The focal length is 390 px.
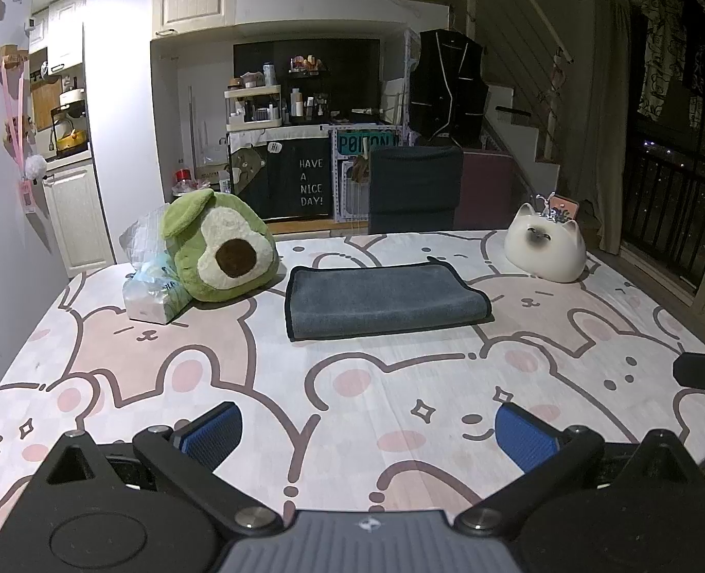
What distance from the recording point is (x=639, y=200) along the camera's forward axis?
2.43 metres

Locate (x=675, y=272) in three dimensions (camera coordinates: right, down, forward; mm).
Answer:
(2412, -163, 2128)

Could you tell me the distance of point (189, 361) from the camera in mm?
473

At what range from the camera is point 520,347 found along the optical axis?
499mm

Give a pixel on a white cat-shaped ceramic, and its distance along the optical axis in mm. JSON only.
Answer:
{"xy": [547, 247], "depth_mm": 650}

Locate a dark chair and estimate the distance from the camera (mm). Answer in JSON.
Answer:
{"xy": [413, 188], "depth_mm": 1428}

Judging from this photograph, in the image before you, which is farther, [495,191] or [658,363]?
[495,191]

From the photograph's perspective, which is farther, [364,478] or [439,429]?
[439,429]

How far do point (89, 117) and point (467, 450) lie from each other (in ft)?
7.99

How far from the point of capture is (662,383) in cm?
40.7

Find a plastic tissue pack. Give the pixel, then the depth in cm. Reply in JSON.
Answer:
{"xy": [151, 291], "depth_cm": 52.7}

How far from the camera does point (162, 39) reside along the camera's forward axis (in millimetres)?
1631

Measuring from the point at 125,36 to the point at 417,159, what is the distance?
69.71 inches

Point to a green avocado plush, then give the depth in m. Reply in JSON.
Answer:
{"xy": [221, 244], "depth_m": 0.578}

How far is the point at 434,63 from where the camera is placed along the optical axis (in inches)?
74.28

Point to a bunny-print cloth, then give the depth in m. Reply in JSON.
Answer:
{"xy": [370, 383], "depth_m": 0.442}

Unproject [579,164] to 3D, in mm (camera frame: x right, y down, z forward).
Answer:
(1913, -1081, 2753)

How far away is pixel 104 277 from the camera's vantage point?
69.2cm

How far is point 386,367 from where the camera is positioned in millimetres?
467

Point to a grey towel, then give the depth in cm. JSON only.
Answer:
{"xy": [385, 299], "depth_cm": 58.4}

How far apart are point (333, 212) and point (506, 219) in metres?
1.08

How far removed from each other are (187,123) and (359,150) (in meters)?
1.17
